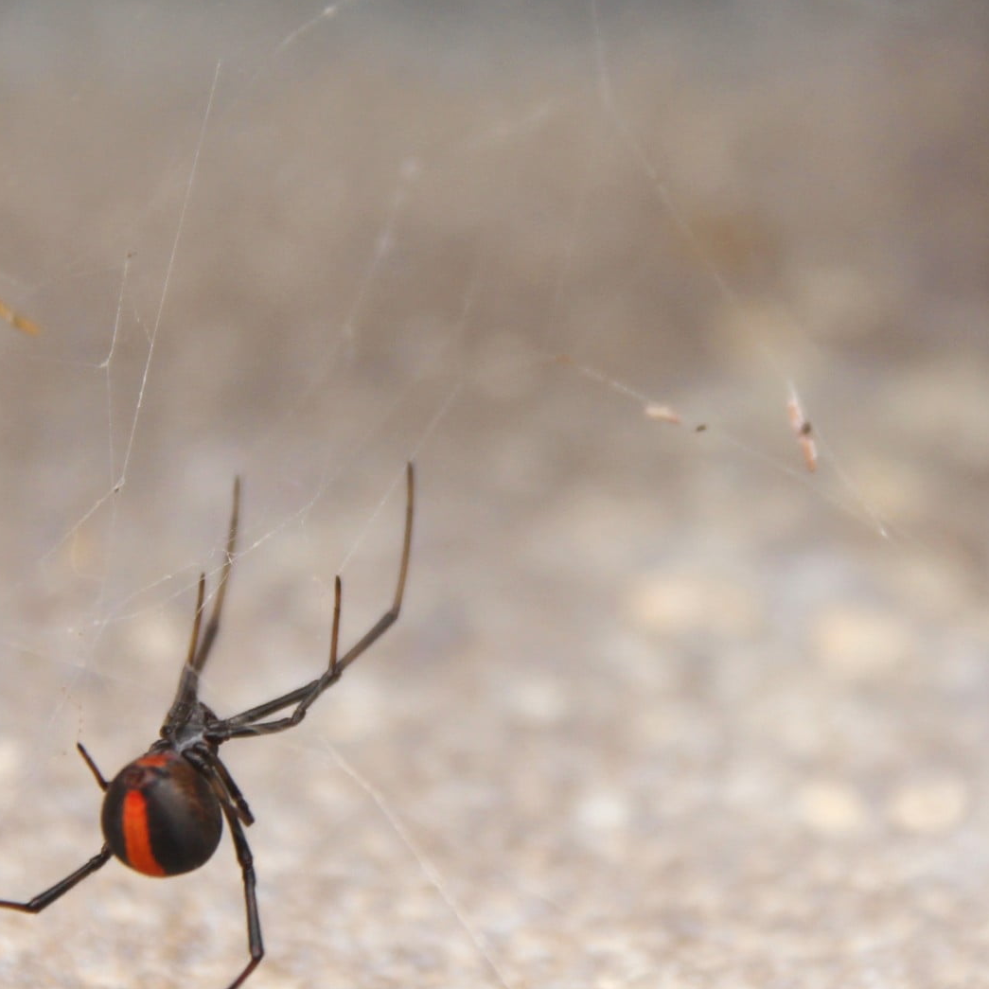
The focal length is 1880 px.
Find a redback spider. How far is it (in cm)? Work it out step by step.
Pixel: (190, 762)
Opposite edges: (38, 909), (408, 463)
Span in pixels = √((408 − 38)² + (909 − 463)²) = 579 px
True span ≈ 4.2 cm
Depth = focal length × true span ÷ span in pixels = 1880 × 4.2 ÷ 579 = 13.6 cm
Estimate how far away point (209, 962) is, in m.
0.141
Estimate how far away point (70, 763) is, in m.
0.157
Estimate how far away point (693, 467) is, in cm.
19.4
